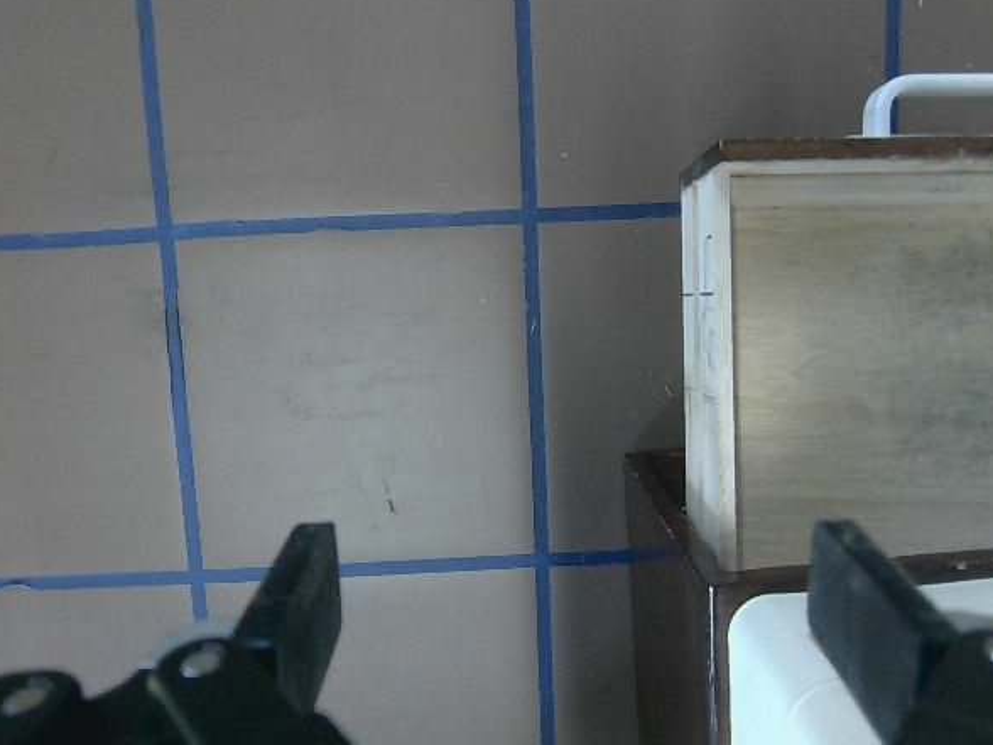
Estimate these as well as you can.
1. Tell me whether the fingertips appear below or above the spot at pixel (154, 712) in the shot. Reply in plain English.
The fingertips appear above the spot at pixel (154, 712) in the shot.
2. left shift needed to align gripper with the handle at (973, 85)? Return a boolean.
False
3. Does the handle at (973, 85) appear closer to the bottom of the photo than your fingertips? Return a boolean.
False.
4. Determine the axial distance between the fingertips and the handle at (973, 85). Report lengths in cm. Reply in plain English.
In the pointing direction, the distance still to close between the jaws and the handle at (973, 85) is 24.3 cm.
